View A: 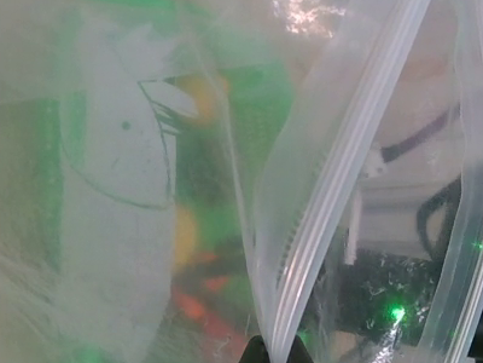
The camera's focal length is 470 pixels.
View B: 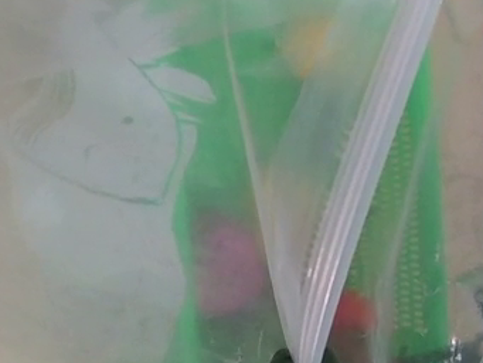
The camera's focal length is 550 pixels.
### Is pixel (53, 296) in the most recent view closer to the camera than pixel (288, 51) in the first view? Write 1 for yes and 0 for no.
1

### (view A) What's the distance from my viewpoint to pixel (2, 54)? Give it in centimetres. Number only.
34.5

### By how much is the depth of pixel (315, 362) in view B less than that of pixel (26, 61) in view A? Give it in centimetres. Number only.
26.4

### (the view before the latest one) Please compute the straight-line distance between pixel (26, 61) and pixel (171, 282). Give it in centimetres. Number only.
19.3

